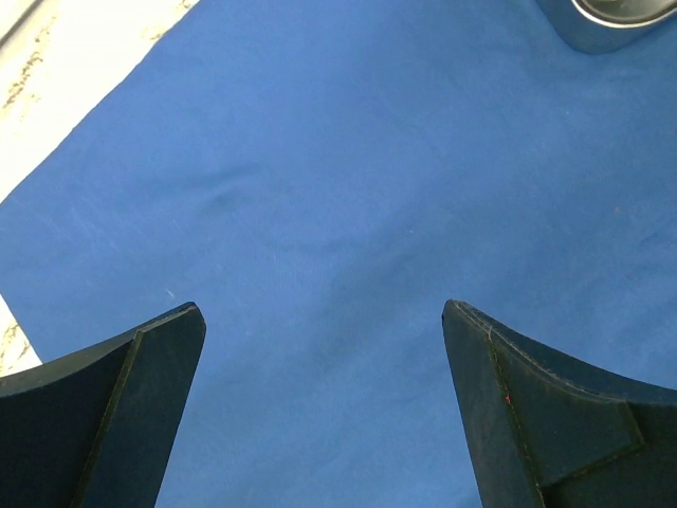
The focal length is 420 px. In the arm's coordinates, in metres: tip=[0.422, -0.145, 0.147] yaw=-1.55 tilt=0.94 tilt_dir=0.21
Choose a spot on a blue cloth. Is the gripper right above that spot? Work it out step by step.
Blue cloth: pixel (315, 169)
Spot straight below the gripper: (376, 295)
Gap right in the image: about -0.039 m
Gap up in the image: about 0.083 m
Image right, in the arm's axes = (cos(yaw), sin(yaw)) = (cos(-1.55), sin(-1.55)) = (0.021, -1.000)
Image up, in the arm's axes = (-sin(yaw), cos(yaw)) = (1.000, 0.021)
Move = gap right * image right + gap up * image up = -0.039 * (0.021, -1.000) + 0.083 * (1.000, 0.021) = (0.082, 0.041) m
Target = tip + move = (0.422, -0.145) + (0.082, 0.041) = (0.504, -0.104) m
Distance to move = sqrt(0.082^2 + 0.041^2) = 0.092 m
Lined up (within 0.02 m)? 0.092 >= 0.02, so no
